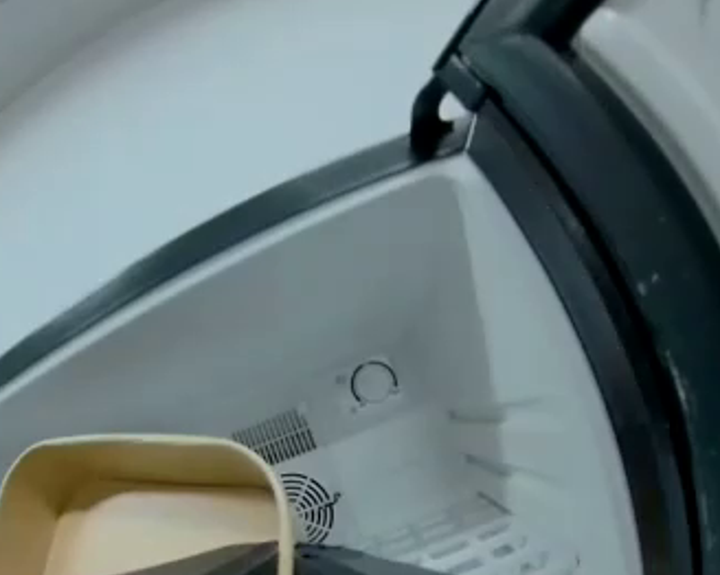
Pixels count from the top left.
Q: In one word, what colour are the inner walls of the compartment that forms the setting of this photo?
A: White
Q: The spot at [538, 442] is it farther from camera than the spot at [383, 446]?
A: no
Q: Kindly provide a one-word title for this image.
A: Interior
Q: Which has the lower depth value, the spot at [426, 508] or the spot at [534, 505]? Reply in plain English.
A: the spot at [534, 505]
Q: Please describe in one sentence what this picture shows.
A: A cream-coloured, open-topped item with rounded corners is seen at the lower left, in front of a white, dark-rimmed compartment that has a slotted vent, a circular grille and a round dial inside.
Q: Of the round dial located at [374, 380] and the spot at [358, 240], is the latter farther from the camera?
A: no
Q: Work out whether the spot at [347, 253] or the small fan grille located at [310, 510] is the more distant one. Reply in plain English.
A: It would be the small fan grille located at [310, 510].
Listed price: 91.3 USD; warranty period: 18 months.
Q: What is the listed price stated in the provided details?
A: The listed price is 91.3 USD.
